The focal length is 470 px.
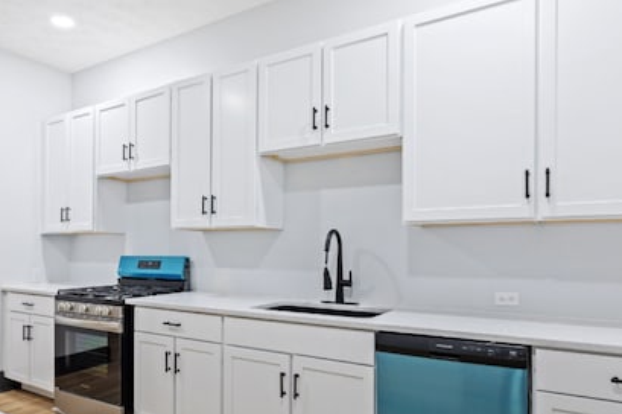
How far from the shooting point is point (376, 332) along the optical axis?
2.01 m

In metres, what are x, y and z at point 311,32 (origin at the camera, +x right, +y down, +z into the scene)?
(-0.01, -1.06, 3.04)

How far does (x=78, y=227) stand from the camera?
3621 millimetres

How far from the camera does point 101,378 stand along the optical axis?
278 centimetres

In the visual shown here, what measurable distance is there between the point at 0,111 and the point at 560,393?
4.12 m

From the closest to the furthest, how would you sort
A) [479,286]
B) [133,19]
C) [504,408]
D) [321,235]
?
1. [504,408]
2. [479,286]
3. [321,235]
4. [133,19]

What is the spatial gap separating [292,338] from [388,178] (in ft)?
3.36

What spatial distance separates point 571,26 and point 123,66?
3.25m

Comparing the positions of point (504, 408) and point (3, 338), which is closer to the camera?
point (504, 408)

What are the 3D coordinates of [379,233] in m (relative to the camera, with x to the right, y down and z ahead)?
(0.37, 0.16, 2.65)

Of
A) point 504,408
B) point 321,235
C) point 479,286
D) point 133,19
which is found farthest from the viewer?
point 133,19

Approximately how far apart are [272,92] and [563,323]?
187 centimetres

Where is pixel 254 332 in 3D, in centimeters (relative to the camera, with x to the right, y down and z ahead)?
(-29, 64, 234)

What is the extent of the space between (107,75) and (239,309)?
2.71 m

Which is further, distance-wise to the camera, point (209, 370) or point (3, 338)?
point (3, 338)

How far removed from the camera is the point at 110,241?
12.6ft

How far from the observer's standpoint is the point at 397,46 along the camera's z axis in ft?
7.74

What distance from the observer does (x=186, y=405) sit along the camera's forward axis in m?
2.52

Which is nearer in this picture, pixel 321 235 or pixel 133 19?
pixel 321 235

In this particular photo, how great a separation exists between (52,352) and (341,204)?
224 cm

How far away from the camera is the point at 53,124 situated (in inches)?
152

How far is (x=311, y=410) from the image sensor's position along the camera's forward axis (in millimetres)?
2140

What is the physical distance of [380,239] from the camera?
2645 millimetres
